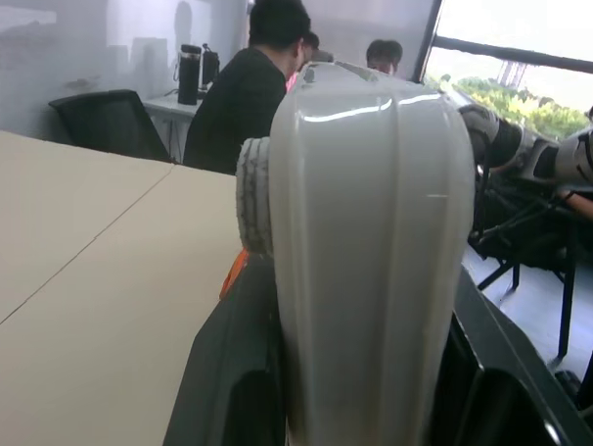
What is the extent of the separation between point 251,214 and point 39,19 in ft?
3.966

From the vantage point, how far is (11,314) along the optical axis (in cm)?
35.8

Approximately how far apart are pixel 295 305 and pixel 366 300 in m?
0.011

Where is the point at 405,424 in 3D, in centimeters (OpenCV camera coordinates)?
(1.8, 3.3, 6.3)

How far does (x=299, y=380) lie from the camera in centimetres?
6.2

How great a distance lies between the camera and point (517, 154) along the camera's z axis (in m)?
0.448

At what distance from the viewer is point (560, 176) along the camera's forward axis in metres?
0.438

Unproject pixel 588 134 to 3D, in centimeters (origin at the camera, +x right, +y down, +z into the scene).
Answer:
(31.7, -9.6, 41.4)

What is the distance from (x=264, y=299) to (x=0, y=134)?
3.043 feet

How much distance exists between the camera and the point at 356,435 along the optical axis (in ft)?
0.214

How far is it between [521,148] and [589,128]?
70mm

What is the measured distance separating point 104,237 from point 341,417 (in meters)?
0.506

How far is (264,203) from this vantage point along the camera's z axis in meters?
0.066

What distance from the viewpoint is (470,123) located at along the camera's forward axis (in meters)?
0.416

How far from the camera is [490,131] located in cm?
42.9

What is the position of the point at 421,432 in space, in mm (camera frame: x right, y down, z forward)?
(21, 35, 64)

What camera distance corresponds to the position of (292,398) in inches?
2.53

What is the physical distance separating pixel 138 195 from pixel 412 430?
640 mm
